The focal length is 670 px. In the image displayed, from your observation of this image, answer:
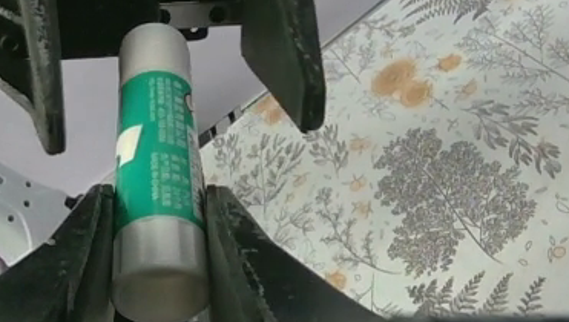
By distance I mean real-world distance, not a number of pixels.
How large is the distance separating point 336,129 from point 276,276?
0.557 m

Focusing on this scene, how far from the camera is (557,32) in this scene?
551 millimetres

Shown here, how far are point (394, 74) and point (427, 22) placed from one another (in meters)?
0.065

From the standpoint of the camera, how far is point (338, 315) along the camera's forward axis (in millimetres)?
79

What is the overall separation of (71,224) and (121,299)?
0.019 meters

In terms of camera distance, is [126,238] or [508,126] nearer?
[126,238]

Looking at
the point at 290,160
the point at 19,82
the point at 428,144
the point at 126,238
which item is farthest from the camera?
the point at 290,160

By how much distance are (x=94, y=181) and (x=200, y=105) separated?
0.187 metres

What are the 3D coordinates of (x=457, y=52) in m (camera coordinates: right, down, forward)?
(0.147, -0.095, 0.608)

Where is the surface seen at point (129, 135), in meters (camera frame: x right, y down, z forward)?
(-0.035, -0.006, 0.145)

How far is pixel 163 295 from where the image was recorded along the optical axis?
0.402ft

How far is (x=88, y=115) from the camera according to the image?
32.83 inches

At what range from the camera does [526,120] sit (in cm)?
51.6

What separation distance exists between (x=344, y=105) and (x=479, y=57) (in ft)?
0.433

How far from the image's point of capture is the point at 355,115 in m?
0.644

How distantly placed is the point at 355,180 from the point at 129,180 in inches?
18.23

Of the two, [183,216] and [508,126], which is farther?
[508,126]

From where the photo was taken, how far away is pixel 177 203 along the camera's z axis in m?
0.131

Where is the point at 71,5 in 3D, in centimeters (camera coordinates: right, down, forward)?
(-7.0, -5.1, 20.9)

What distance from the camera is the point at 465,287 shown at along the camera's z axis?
0.461 metres

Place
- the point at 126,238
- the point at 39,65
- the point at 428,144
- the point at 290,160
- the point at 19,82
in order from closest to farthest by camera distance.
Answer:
the point at 126,238
the point at 39,65
the point at 19,82
the point at 428,144
the point at 290,160

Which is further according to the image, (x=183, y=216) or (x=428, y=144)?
(x=428, y=144)

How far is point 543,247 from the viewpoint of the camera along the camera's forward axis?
44.7 cm
